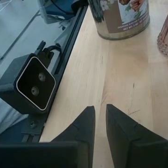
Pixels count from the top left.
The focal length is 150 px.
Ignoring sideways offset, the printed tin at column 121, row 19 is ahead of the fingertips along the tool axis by 108 mm.
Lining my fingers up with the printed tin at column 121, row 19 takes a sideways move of 32 mm to the right.
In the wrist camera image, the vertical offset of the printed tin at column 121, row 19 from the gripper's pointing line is 65 mm up.
